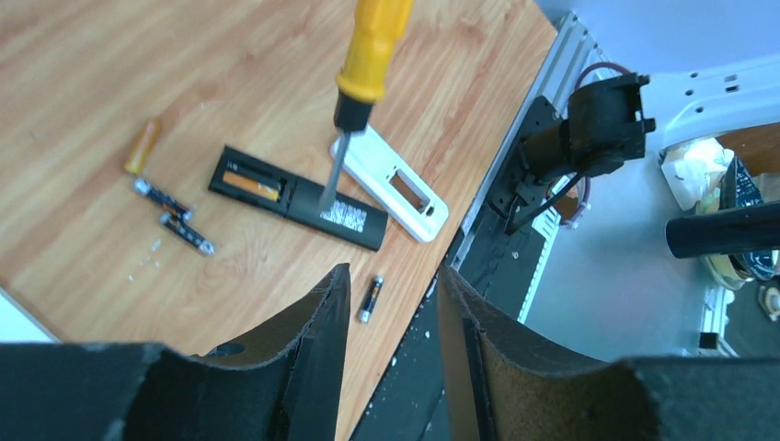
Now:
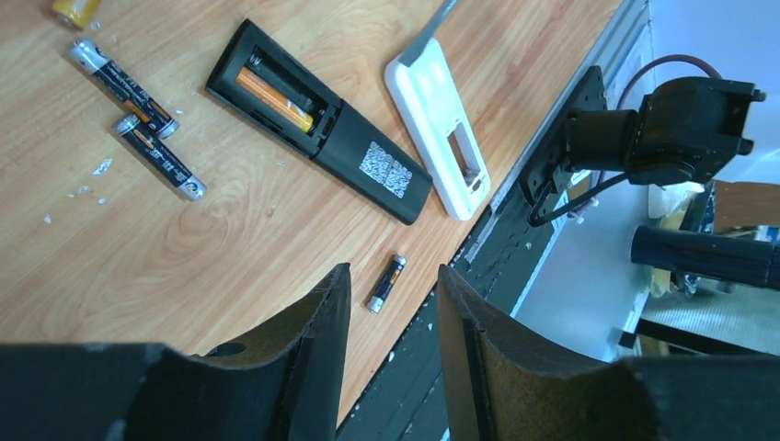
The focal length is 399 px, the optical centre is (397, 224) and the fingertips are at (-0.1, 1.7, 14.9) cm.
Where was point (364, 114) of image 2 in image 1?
[320, 181]
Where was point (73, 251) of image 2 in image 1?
[145, 295]
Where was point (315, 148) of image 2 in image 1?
[284, 209]
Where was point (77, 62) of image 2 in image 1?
[137, 191]
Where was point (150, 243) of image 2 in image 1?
[188, 286]
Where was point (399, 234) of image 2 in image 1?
[375, 261]
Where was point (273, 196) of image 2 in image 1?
[264, 246]
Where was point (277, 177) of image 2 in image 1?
[265, 234]
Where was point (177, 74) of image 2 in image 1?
[191, 185]
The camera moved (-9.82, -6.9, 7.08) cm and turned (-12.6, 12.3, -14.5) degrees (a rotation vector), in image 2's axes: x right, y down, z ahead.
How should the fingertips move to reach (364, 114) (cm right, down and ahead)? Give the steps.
Same point in image 1: (320, 181)
Lens distortion: small
With the camera's turn undone = (320, 181) rotated by (12.6, -12.3, 14.5) degrees = (246, 51)
Parallax in x = 246 − 364 = -118 px
Pixels from centre = 246 − 397 = -151 px
Depth = (focal length × move right − pixels from centre × move ahead) ÷ parallax = (399 × (-9.82) − (-151) × 7.08) ÷ (-118) = (-3918.18 − (-1069.08)) ÷ (-118) = -2849.1 ÷ (-118) = 24.1 cm
Right of the camera = (x − centre x) × depth ÷ focal length = (364 − 397) × 24.1 ÷ 399 = -2.0 cm
Down from the camera = (y − centre y) × depth ÷ focal length = (114 − 224) × 24.1 ÷ 399 = -6.6 cm
From the fingertips = (right, down, depth) − fingertips = (-2.0, -6.6, 24.1) − (-0.1, 1.7, 14.9) = (-1.9, -8.3, 9.2) cm
Between the fingers? no
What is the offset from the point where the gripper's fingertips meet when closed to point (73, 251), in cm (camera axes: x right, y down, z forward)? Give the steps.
Same point in image 1: (145, 295)
Lens distortion: small
With the camera's turn undone = (145, 295) rotated by (12.6, -12.3, 14.5) degrees = (3, 122)
Parallax in y = 122 − 251 = -129 px
Pixels from centre = 122 − 224 = -102 px
Depth = (focal length × move down − pixels from centre × move ahead) ÷ parallax = (399 × (-6.9) − (-102) × 7.08) ÷ (-129) = (-2753.1 − (-722.16)) ÷ (-129) = -2030.94 ÷ (-129) = 15.7 cm
Right of the camera ≈ -12.9 cm
Down from the camera ≈ 1.1 cm
From the fingertips = (right, down, depth) − fingertips = (-12.9, 1.1, 15.7) − (-0.1, 1.7, 14.9) = (-12.8, -0.6, 0.8) cm
Between the fingers? no
